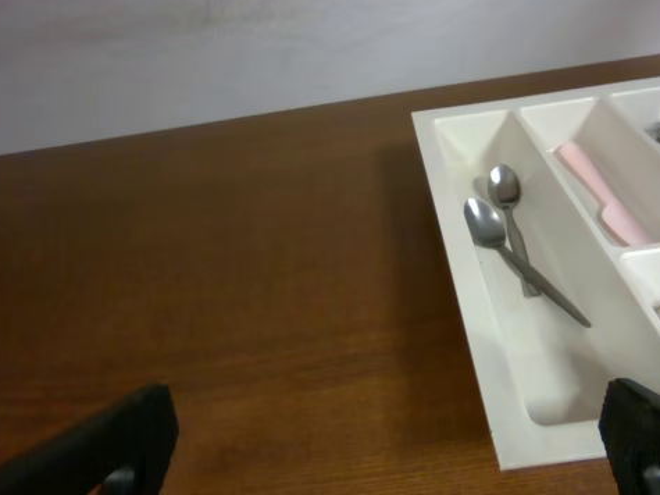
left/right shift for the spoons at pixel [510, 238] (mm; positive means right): 92
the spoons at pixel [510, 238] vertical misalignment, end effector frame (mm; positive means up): -76
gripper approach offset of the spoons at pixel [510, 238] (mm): 244
